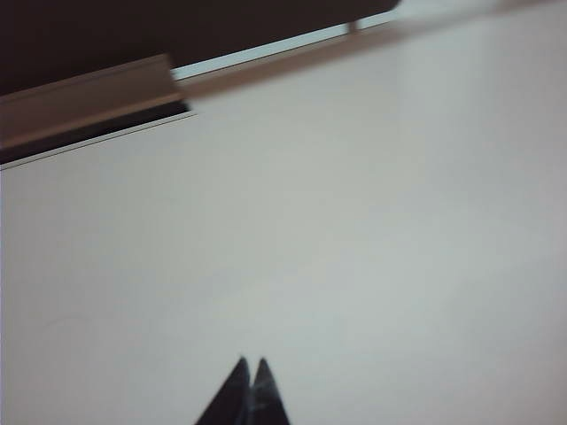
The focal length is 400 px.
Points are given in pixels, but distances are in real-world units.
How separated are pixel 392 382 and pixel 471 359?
0.044 metres

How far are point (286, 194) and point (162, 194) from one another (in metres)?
0.124

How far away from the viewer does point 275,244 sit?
0.304 m

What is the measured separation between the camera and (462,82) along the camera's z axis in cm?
47.5

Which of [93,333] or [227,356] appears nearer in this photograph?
[227,356]

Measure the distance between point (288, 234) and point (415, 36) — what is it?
18.93 inches

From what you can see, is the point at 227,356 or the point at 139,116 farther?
the point at 139,116

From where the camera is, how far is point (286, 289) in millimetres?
267

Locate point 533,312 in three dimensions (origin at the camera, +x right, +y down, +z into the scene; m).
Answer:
(0.136, 0.055, 0.226)

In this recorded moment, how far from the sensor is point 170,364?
0.236 meters

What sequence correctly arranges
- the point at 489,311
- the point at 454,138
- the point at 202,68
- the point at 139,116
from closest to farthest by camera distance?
the point at 489,311
the point at 454,138
the point at 139,116
the point at 202,68

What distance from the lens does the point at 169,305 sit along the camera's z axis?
0.272 metres

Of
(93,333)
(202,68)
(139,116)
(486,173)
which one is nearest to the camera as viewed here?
(93,333)

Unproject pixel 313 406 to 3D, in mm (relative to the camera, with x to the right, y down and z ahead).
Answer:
(11, 98, 204)

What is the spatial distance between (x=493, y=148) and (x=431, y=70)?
0.667 feet

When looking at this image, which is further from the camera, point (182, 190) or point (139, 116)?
point (139, 116)

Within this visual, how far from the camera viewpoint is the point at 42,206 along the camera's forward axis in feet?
1.325

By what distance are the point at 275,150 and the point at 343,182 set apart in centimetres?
9.7

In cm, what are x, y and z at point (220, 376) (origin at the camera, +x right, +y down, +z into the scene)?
(-4.0, 9.1, 22.5)

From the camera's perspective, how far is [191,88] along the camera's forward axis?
616mm

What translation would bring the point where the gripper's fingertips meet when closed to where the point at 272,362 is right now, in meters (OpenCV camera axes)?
(-0.001, 0.046, 0.132)

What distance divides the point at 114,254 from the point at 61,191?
0.489ft

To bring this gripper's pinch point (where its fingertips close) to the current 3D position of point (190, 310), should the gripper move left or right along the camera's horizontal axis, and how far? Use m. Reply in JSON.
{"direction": "left", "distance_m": 0.057}

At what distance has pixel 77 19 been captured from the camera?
0.544 m

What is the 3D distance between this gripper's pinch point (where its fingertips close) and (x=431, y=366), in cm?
14.9

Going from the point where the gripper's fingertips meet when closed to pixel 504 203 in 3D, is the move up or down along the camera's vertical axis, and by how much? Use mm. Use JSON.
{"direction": "up", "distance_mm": 46}

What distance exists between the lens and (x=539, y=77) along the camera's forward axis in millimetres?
457
